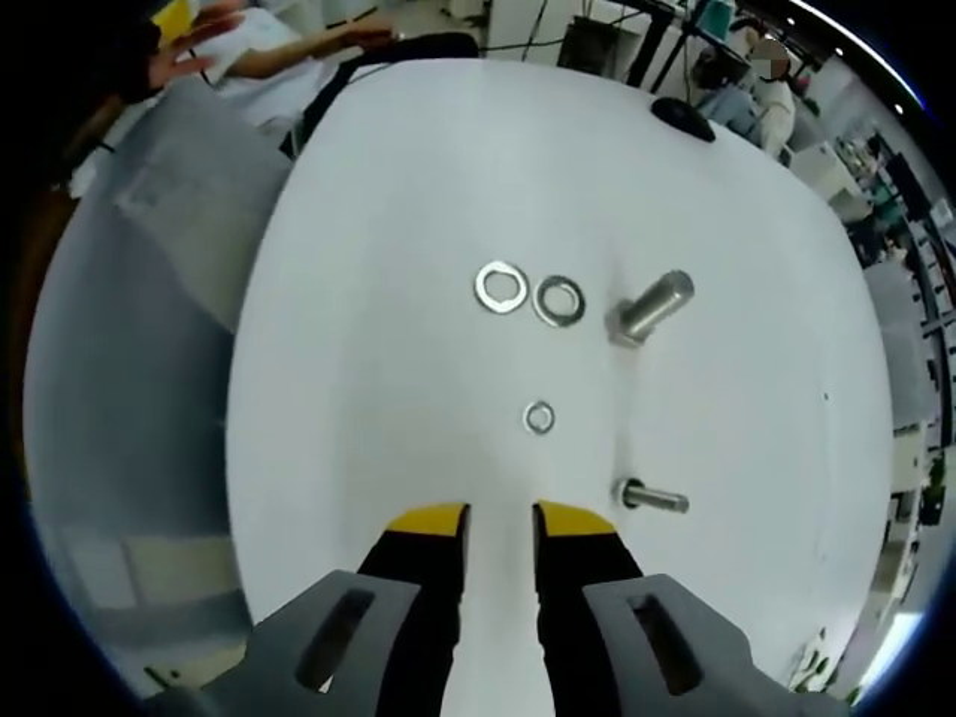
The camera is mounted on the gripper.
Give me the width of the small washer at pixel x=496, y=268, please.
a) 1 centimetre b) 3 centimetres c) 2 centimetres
b

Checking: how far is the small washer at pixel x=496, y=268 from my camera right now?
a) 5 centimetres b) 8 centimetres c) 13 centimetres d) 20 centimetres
d

